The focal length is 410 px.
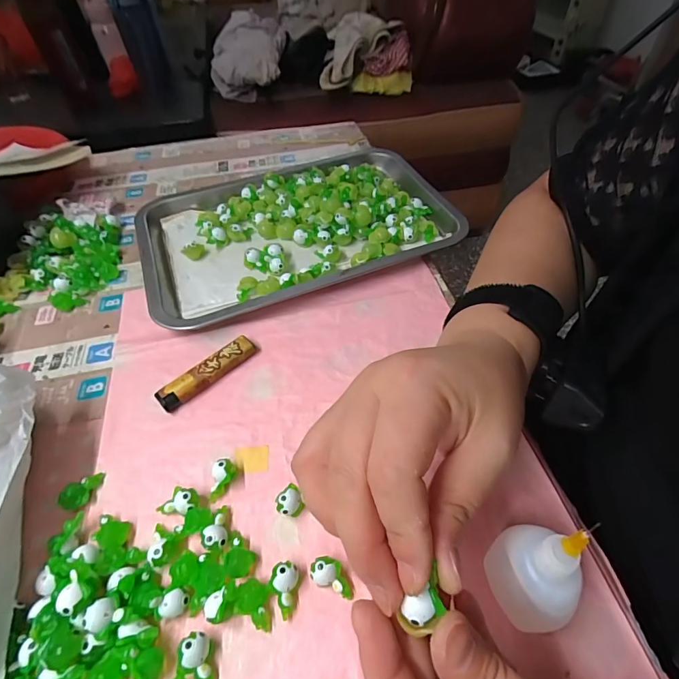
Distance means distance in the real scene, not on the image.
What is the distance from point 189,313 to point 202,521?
18.9cm

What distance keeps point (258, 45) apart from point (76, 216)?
2.286ft

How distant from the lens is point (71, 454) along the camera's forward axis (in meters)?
0.304

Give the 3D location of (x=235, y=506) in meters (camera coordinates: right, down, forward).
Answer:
(-0.065, 0.107, 0.270)

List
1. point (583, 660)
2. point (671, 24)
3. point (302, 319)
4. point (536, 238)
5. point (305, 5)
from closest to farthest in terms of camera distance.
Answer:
point (583, 660), point (536, 238), point (302, 319), point (305, 5), point (671, 24)

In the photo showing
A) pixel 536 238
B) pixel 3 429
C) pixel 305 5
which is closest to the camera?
pixel 3 429

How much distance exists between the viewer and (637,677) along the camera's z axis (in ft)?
0.648

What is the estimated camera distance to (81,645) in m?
0.219

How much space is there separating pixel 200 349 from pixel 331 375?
0.115 metres

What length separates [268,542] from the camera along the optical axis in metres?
0.255

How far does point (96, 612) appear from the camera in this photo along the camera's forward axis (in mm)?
223

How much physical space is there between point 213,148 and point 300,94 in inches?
21.28

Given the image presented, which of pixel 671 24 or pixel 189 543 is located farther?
pixel 671 24

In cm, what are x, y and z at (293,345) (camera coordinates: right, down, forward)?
(-3.7, 0.5, 35.0)

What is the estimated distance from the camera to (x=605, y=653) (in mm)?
205

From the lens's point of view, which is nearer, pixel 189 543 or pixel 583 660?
pixel 583 660

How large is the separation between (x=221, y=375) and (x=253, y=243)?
16.7cm

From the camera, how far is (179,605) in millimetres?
230

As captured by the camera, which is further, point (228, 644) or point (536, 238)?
point (536, 238)

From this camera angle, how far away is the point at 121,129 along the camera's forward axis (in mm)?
956

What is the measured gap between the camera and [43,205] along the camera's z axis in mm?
483

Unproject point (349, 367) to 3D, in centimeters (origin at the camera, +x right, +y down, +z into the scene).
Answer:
(0.9, 2.3, 33.3)

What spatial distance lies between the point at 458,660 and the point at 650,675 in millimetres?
139
